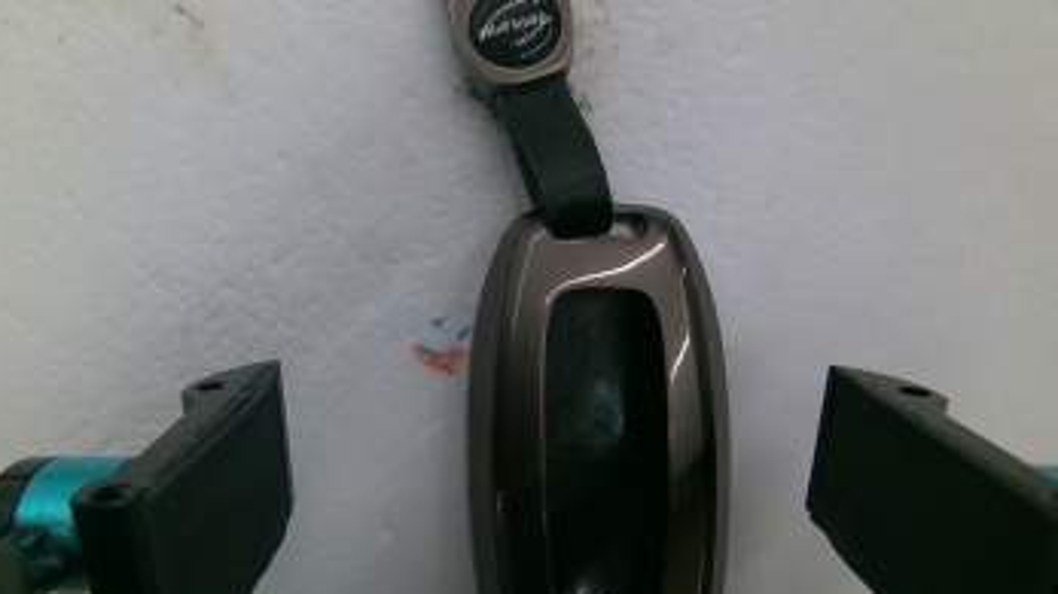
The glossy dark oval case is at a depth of 104 millimeters.
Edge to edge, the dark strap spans 13 millimeters.
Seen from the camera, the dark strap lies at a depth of 110 millimeters.
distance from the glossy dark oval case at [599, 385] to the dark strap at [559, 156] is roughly 39 millimeters
